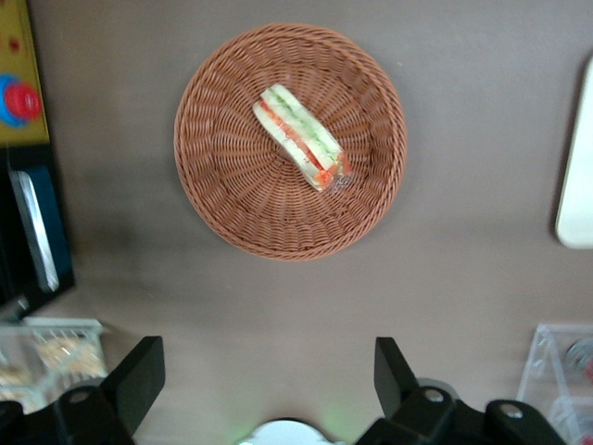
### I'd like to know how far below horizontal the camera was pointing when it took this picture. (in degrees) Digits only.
71

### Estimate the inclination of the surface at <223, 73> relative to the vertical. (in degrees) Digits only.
31

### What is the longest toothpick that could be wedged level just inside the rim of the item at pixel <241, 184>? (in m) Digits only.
0.274

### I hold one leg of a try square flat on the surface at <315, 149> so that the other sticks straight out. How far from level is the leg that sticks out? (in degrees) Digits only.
54

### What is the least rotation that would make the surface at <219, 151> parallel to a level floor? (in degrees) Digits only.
1

